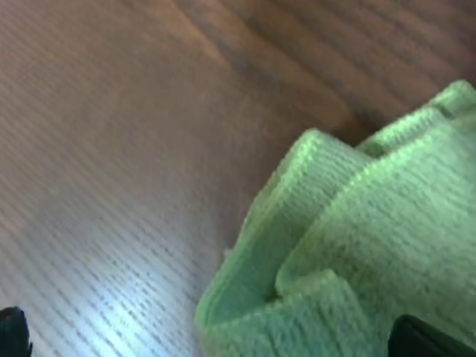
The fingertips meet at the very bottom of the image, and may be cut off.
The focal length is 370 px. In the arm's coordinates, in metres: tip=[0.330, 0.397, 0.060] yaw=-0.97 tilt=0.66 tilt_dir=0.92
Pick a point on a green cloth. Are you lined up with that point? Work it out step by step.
Green cloth: pixel (417, 223)
Where the gripper would land if lowered straight down: (212, 337)
Gap right in the picture ~ 0.061 m
Gap up in the picture ~ 0.032 m
Picture right, in the arm's axes = (cos(yaw), sin(yaw)) = (cos(-0.97), sin(-0.97)) = (0.565, -0.825)
Picture up, in the arm's axes = (-sin(yaw), cos(yaw)) = (0.825, 0.565)
Move = gap right * picture right + gap up * picture up = 0.061 * (0.565, -0.825) + 0.032 * (0.825, 0.565) = (0.061, -0.032) m
Goal = tip + move = (0.330, 0.397) + (0.061, -0.032) = (0.391, 0.365) m
Length of the move = sqrt(0.061**2 + (-0.032)**2) = 0.069 m
Lined up (within 0.02 m)? 0.069 >= 0.02, so no
